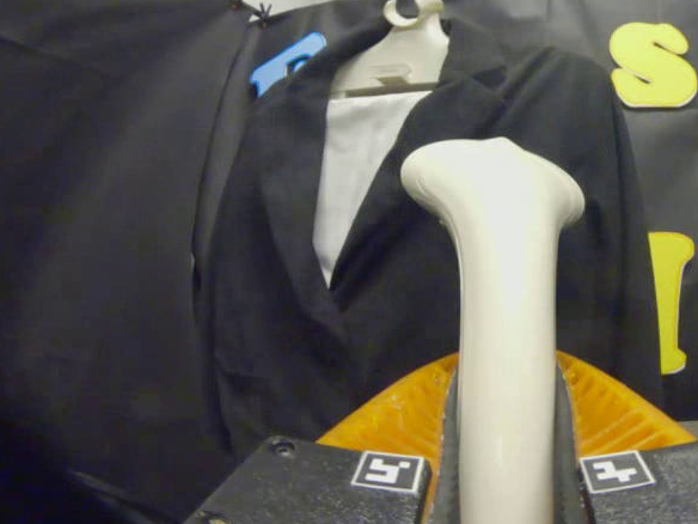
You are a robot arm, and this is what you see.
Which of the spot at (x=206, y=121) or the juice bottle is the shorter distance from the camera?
I don't see the juice bottle anywhere in the frame.
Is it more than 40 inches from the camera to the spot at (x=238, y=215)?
No.
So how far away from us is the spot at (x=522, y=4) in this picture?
25.0 inches.
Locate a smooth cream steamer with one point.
(x=502, y=340)
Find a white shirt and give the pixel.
(x=353, y=170)
